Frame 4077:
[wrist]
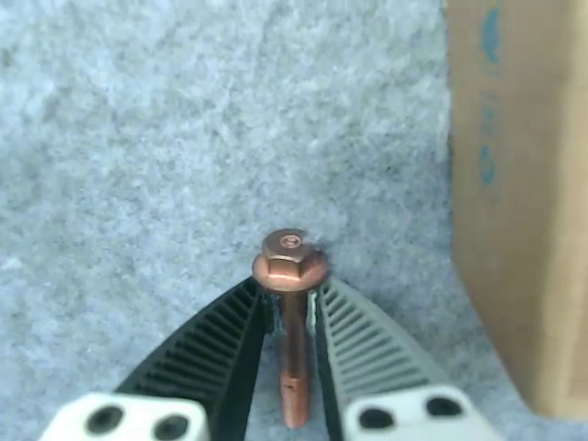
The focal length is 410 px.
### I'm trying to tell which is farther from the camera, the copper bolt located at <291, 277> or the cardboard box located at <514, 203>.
The copper bolt.

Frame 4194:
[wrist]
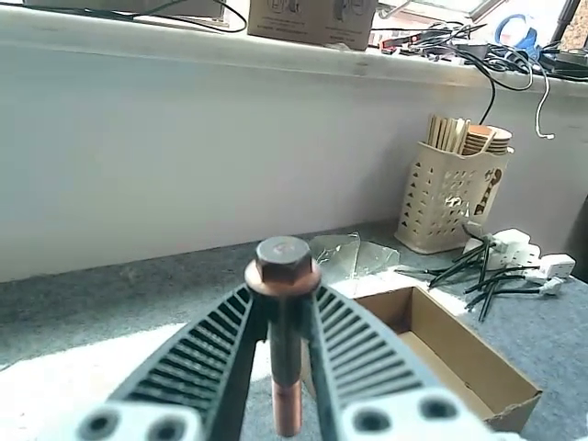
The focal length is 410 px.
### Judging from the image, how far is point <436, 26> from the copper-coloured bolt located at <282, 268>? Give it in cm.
66.6 cm.

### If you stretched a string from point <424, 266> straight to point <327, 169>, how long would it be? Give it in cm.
20.3 cm.

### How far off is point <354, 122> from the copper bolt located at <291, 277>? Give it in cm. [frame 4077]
4.2 cm.

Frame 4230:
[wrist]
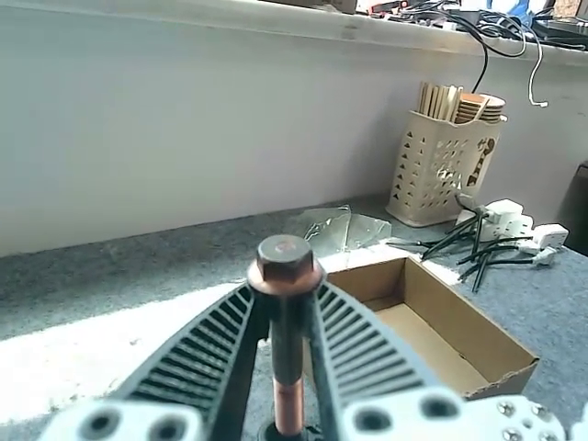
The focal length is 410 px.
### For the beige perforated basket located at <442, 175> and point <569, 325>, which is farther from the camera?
The beige perforated basket located at <442, 175>.

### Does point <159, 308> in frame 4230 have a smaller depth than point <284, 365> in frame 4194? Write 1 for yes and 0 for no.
0

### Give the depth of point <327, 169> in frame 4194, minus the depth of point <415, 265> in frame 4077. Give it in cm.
49.0 cm.

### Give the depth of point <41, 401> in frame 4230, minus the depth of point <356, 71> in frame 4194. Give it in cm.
-22.7 cm.

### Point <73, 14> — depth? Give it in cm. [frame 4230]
37.5 cm.

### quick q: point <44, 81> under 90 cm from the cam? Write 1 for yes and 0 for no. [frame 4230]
1

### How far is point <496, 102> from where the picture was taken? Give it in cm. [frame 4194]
68.7 cm.

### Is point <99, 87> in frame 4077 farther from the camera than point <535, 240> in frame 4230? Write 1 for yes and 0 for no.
0

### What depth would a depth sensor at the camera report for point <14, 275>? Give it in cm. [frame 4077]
12.7 cm.

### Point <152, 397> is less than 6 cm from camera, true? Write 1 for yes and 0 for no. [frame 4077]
0

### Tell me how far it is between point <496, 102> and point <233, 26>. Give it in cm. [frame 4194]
45.7 cm.

